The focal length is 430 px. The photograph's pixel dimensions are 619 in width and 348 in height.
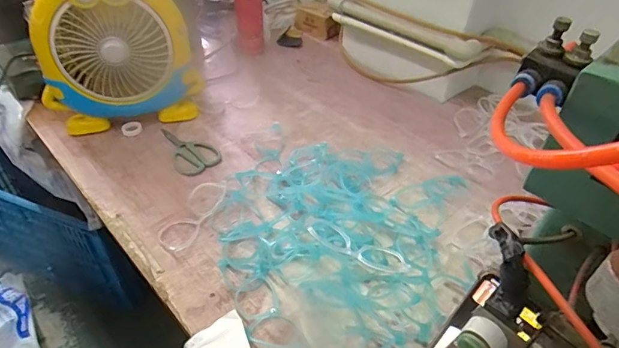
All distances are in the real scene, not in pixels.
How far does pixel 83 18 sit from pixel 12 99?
0.243 m

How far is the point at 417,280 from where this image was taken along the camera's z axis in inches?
21.35

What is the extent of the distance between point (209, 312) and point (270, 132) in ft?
1.252

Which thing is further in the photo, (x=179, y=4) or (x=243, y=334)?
(x=179, y=4)

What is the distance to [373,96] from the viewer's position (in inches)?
37.95

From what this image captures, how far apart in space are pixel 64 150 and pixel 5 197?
1.899 feet

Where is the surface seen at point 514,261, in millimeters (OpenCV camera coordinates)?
(108, 46, 225)

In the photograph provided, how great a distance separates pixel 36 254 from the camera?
1.338 m

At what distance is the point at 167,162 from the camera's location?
2.487ft

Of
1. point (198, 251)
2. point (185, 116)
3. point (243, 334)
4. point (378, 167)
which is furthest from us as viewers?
point (185, 116)

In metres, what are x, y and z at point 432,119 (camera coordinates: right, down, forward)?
(0.254, -0.112, 0.880)

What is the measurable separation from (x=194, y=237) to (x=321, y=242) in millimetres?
192

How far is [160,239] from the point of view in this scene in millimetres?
614

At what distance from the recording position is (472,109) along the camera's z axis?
857 mm

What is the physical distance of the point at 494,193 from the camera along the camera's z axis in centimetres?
70.3

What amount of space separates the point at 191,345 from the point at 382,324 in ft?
0.761

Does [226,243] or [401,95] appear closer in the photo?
[226,243]

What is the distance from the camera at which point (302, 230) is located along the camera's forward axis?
628 millimetres

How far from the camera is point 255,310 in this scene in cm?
53.9

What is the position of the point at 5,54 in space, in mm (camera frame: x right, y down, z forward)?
(-631, -248, 885)

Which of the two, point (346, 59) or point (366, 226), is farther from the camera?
point (346, 59)

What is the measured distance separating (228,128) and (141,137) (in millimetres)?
163

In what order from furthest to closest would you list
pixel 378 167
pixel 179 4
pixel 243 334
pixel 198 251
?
pixel 179 4, pixel 378 167, pixel 198 251, pixel 243 334
